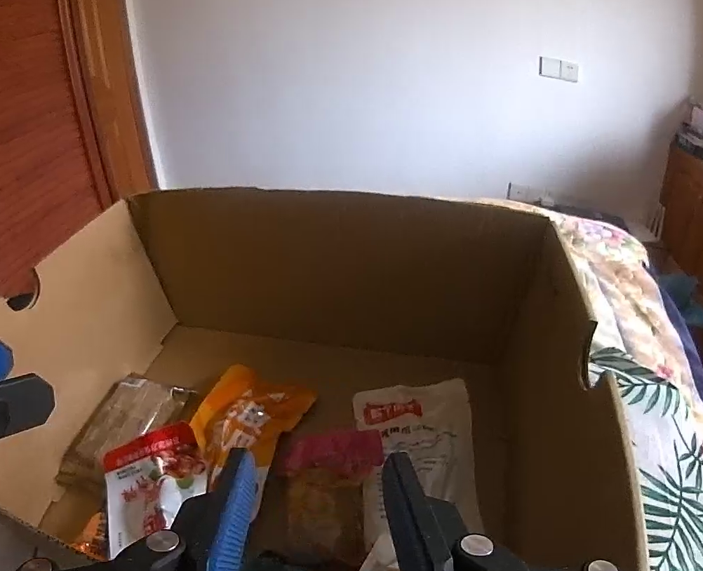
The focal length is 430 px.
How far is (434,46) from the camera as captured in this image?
1603 millimetres

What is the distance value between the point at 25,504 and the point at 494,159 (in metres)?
1.974

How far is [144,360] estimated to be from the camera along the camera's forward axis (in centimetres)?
31.2

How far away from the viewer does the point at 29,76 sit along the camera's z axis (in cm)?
75.4

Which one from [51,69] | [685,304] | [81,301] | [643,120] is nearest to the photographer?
[81,301]

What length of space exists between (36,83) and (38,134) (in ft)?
0.454

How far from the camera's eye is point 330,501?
19.8 cm

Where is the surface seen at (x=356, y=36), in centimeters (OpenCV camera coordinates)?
(3.9, -107.9, 163.9)

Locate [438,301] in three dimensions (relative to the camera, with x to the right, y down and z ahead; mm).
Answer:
(59, 10, 290)

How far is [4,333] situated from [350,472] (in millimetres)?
216

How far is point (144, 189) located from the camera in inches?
80.75

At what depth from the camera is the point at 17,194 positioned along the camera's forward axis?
79.6 cm

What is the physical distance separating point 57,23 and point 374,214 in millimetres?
1149

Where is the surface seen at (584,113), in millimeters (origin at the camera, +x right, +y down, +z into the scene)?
(1021, -786, 1594)

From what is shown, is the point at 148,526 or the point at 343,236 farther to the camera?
the point at 343,236

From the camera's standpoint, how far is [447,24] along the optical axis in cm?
153.8

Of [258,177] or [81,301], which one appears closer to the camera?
[81,301]

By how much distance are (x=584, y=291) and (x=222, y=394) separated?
22.3 centimetres

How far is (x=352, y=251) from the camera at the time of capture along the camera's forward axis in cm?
28.6

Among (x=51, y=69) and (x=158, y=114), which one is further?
(x=158, y=114)

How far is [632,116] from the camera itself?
1.527m

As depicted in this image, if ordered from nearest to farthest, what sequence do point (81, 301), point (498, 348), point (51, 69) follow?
point (81, 301)
point (498, 348)
point (51, 69)

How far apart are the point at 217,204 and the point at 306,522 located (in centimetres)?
21.4
